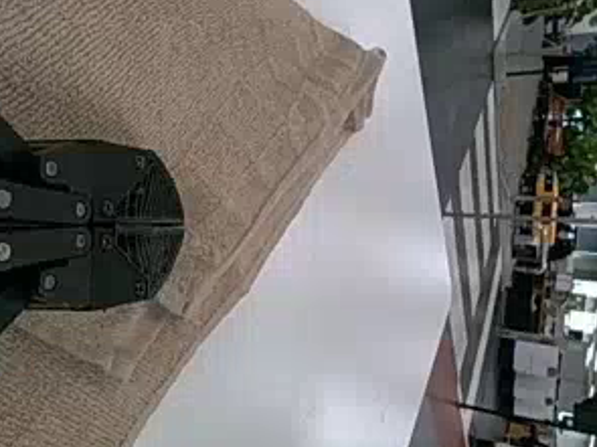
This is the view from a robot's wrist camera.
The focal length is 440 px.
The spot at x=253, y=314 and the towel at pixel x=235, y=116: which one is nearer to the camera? the towel at pixel x=235, y=116
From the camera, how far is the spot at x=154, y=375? 22.2 cm
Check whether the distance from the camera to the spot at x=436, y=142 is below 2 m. no
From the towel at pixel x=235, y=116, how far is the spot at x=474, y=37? 544.6 cm
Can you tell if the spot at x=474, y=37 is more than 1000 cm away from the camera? no
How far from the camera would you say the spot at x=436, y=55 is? 358.3 cm
